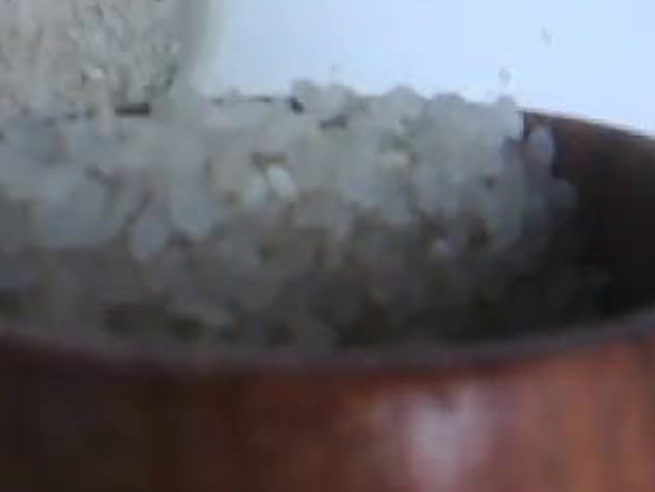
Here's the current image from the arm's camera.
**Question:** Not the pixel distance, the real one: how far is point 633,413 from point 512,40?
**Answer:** 26.4 centimetres.

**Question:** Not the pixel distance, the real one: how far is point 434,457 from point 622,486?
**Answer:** 1.3 centimetres.

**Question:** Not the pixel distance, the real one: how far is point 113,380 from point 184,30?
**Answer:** 18.9 centimetres.

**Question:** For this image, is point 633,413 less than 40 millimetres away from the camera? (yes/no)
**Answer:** No.

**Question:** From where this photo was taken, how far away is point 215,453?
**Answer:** 5.6 centimetres.

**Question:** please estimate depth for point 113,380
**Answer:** 5.6 centimetres.

